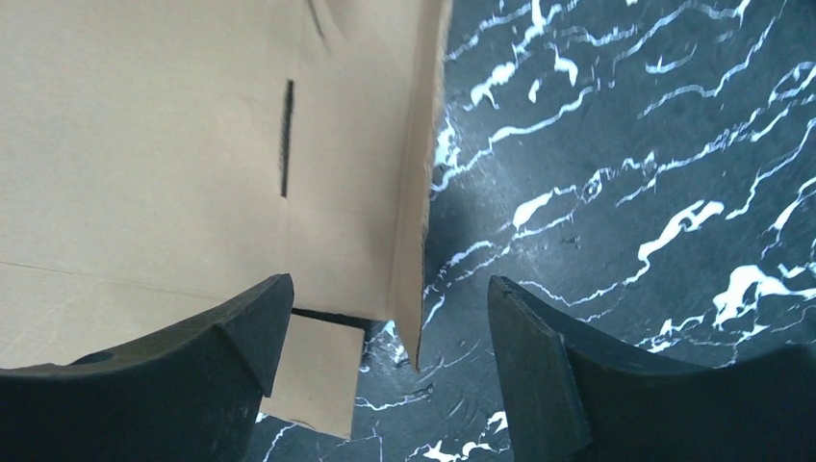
> How close are the fingertips to the box @ (145, 144), distance-wise? A rough figure will do. Reply in plain English.
The fingertips are 18 centimetres from the box @ (145, 144).
